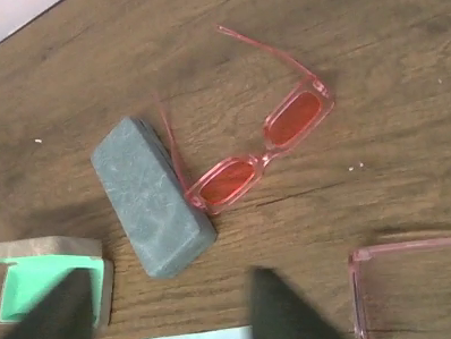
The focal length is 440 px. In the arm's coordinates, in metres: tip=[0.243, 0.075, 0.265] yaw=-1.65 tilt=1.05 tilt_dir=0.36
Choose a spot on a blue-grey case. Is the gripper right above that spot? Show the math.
Blue-grey case: pixel (149, 196)
Where the gripper would land: (408, 334)
Error right in the picture: about -0.186 m
Error up in the picture: about 0.118 m
Picture right, in the arm's axes = (cos(yaw), sin(yaw)) = (cos(-1.65), sin(-1.65)) = (-0.079, -0.997)
Picture up, in the arm's axes = (-sin(yaw), cos(yaw)) = (0.997, -0.079)
Move = error right * picture right + error up * picture up = -0.186 * (-0.079, -0.997) + 0.118 * (0.997, -0.079) = (0.132, 0.176) m
Goal = tip + move = (0.243, 0.075) + (0.132, 0.176) = (0.375, 0.251) m
Length of the move = sqrt(0.132^2 + 0.176^2) = 0.220 m
Lined up (within 0.02 m)? 0.220 >= 0.02, so no
